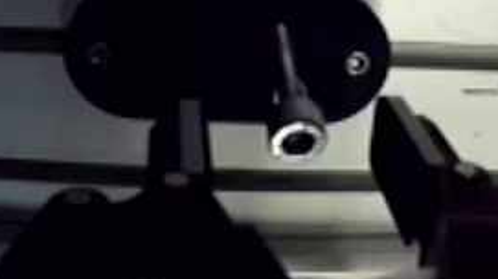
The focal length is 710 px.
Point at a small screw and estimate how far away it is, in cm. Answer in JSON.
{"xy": [100, 50], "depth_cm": 21.8}
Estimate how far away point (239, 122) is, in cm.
22.6
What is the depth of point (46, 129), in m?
0.242
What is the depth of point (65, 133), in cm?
24.2
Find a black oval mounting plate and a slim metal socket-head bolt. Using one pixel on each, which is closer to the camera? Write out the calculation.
Black oval mounting plate: at (184, 54), depth ≈ 21.8 cm
Slim metal socket-head bolt: at (289, 81), depth ≈ 19.7 cm
Compare the depths: 19.7 < 21.8
Closer: slim metal socket-head bolt
